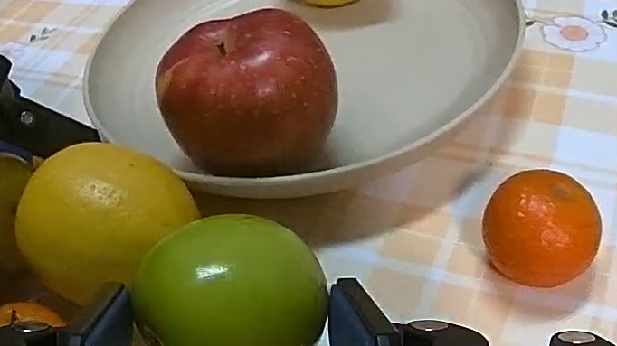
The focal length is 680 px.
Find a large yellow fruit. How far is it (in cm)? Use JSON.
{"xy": [98, 205], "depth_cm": 20.3}
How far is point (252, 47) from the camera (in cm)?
22.4
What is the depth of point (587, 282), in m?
0.191
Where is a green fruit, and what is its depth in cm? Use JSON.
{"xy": [228, 298], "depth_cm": 12.9}
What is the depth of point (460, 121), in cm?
22.2
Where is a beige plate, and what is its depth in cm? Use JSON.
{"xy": [430, 46], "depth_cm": 29.4}
